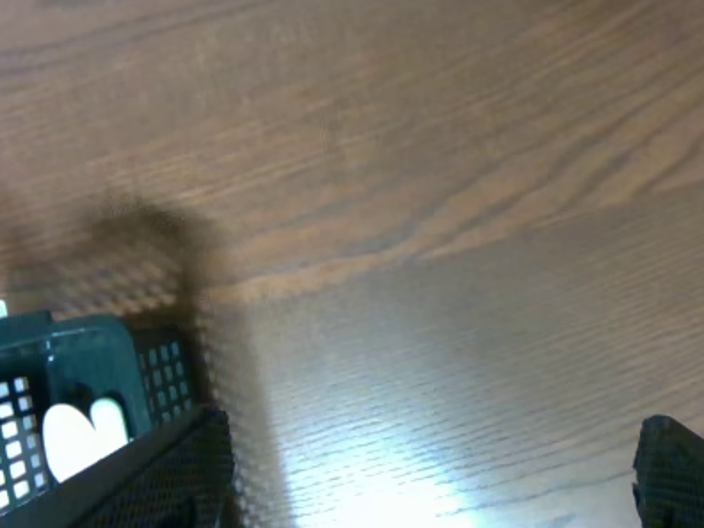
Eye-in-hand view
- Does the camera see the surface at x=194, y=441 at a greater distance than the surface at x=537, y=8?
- No.
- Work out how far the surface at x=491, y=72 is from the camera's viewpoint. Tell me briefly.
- It's about 35.8 centimetres away.
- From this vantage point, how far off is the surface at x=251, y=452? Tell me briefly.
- 39.6 centimetres, roughly.
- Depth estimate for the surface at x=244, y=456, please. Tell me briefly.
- I'd say 39.7 centimetres.
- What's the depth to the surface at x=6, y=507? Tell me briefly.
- About 37.2 centimetres.
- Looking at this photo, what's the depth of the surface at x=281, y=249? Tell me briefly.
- 38.9 centimetres, roughly.
